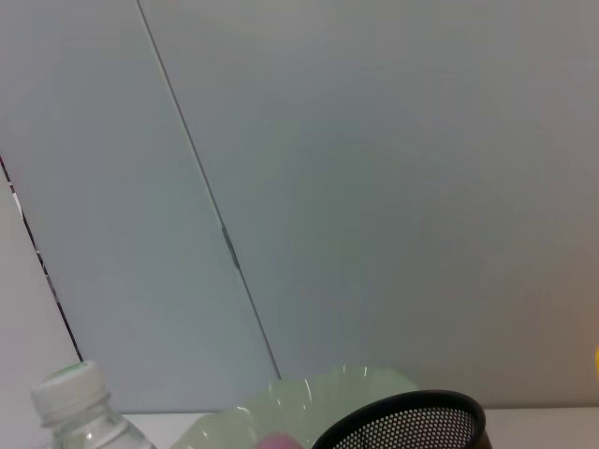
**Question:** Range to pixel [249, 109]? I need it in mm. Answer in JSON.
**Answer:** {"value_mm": 523}

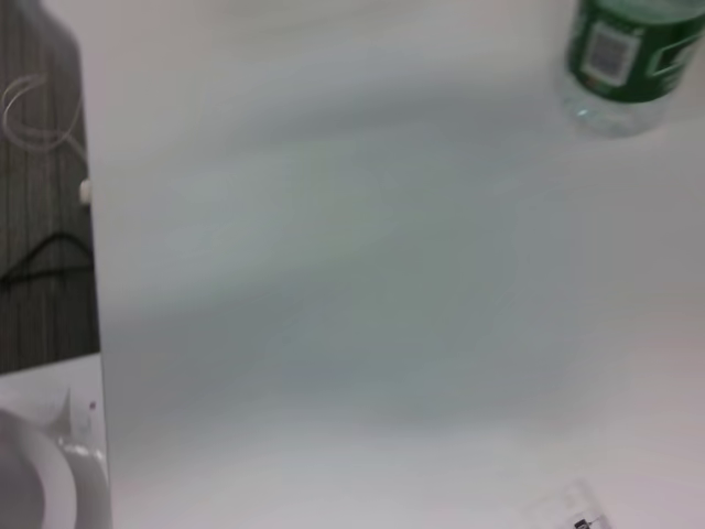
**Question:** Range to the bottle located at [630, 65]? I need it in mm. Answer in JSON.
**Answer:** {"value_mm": 311}

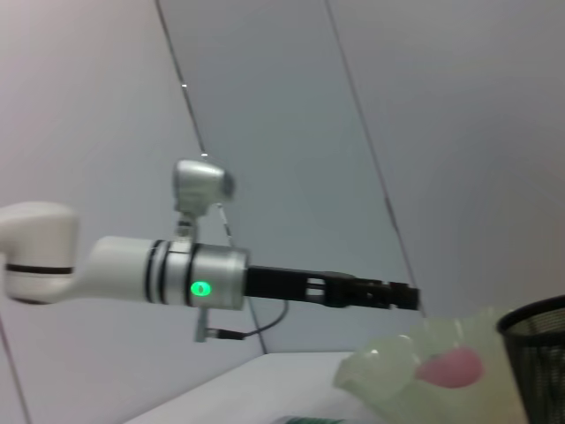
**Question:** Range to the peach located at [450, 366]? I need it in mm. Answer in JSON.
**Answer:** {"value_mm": 502}

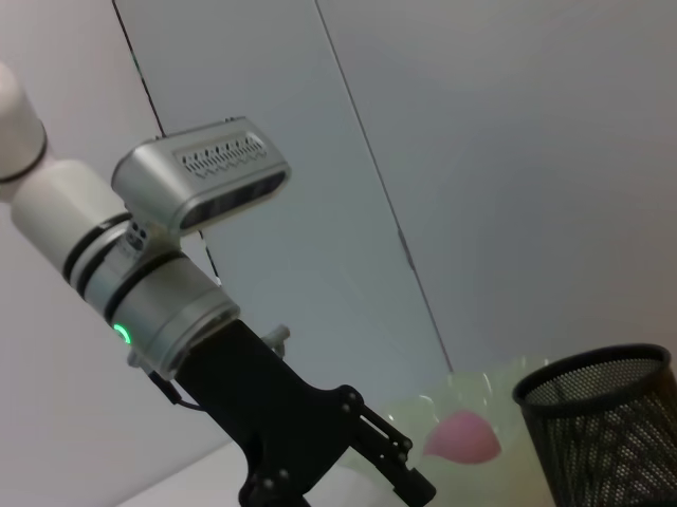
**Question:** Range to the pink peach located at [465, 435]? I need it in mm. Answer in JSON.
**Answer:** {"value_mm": 498}

